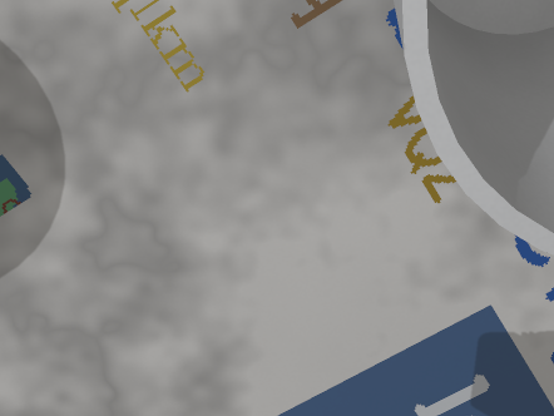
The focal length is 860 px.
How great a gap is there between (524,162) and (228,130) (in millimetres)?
76

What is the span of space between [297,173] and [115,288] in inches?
2.10

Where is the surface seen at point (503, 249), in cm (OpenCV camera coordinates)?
(5.5, 1.0, 21.5)

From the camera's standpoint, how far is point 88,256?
206 mm

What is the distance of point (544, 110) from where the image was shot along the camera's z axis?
159 millimetres

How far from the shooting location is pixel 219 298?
21.4cm

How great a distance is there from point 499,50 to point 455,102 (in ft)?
0.164

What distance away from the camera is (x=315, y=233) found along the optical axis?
20.8 cm

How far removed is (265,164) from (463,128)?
0.079m

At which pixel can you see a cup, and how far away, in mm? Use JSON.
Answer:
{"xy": [537, 39], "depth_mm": 184}

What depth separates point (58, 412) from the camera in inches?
8.89

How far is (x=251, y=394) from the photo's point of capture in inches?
8.97

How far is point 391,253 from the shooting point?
0.698ft

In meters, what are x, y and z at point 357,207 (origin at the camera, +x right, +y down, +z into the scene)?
(0.019, 0.000, 0.206)

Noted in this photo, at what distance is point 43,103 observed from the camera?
0.618 feet
